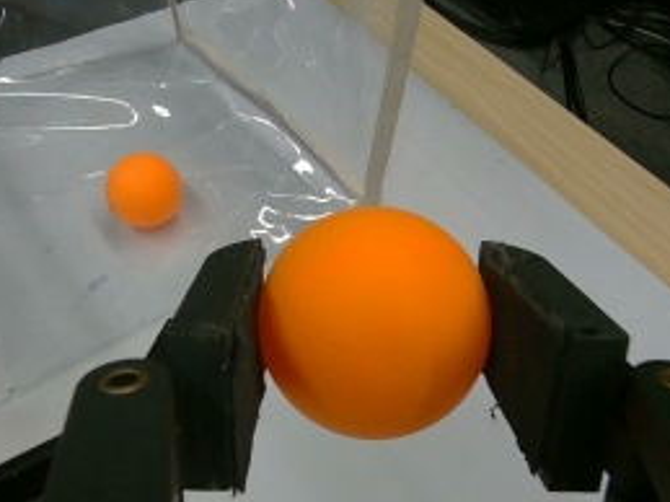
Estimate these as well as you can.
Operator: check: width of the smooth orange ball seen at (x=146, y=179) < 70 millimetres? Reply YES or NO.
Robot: YES
